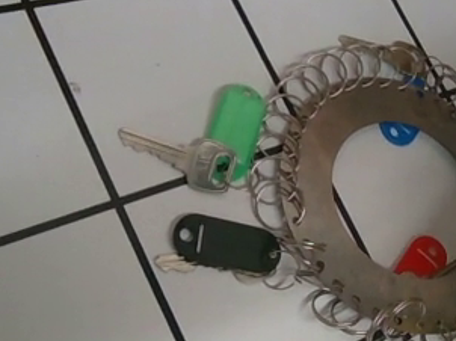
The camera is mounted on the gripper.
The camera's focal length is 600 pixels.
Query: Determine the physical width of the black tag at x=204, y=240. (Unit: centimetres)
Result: 2.1
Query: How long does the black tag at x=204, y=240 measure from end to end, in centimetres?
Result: 4.8
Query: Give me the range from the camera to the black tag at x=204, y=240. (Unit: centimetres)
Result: 25.5
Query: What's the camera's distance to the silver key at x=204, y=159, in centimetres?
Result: 26.9
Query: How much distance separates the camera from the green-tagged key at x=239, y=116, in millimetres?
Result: 279
